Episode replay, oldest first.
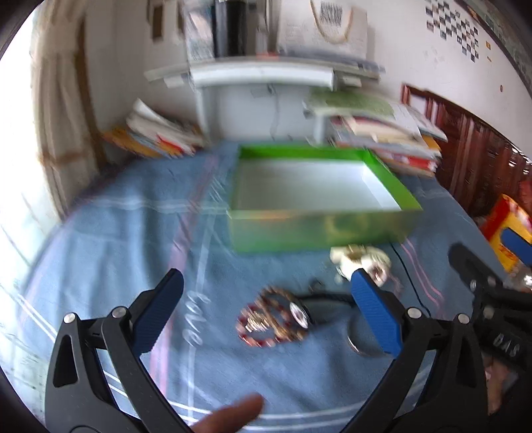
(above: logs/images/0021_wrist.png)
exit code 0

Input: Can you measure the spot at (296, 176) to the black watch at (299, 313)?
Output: 30.1 centimetres
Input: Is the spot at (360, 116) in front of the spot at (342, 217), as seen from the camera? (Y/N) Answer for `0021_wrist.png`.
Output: N
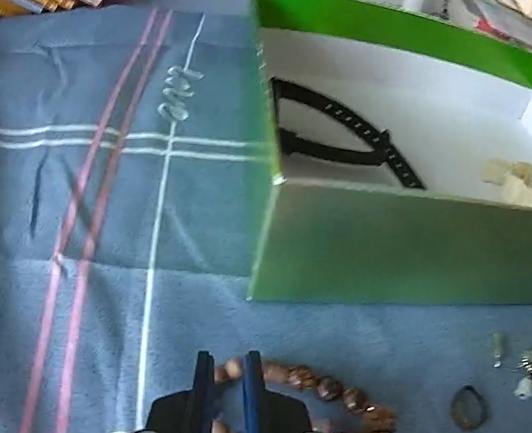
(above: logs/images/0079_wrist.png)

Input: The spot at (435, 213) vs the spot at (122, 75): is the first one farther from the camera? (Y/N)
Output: N
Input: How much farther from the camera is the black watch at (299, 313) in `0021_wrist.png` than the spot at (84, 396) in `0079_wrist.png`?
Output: 4.8 centimetres
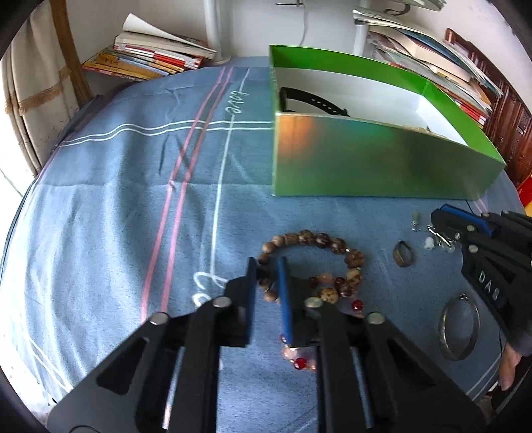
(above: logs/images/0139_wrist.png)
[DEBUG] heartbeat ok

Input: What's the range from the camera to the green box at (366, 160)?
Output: 12.3 centimetres
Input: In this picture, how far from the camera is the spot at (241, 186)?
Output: 16.8 centimetres
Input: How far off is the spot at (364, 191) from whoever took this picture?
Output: 15.4 centimetres
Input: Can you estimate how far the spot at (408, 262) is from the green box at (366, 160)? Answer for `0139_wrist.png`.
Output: 8.7 centimetres
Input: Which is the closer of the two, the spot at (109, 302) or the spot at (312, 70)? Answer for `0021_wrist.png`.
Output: the spot at (109, 302)
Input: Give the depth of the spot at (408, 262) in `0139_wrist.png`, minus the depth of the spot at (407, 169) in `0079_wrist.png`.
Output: -10.5 centimetres
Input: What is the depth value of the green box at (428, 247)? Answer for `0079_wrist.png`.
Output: 15.3 centimetres
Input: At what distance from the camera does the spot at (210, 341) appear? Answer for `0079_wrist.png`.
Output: 16.5 centimetres
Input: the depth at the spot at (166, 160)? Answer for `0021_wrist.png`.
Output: 49.7 centimetres
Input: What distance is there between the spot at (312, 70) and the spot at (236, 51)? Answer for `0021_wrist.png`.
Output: 15.5 centimetres
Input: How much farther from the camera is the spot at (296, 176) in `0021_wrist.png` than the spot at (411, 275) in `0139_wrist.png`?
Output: 30.3 centimetres
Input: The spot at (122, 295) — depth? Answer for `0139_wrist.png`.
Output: 11.3 centimetres
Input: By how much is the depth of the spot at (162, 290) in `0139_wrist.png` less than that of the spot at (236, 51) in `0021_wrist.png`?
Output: 18.4 centimetres
